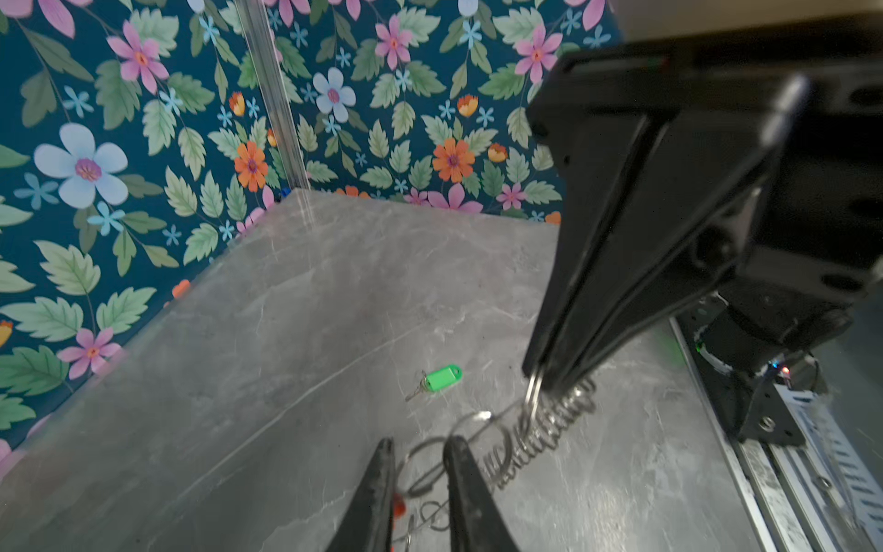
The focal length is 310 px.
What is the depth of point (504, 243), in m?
0.558
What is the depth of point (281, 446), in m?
0.324
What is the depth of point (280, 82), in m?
0.610
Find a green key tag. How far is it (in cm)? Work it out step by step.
Location: (443, 378)
Opposite edges: (425, 387), (460, 369)
Size in pixels = √((460 − 425)² + (387 − 369)²) = 39 px
True size ≈ 4.8 cm
Depth = focal length × true size / size in pixels = 310 × 4.8 / 39 = 38.2 cm
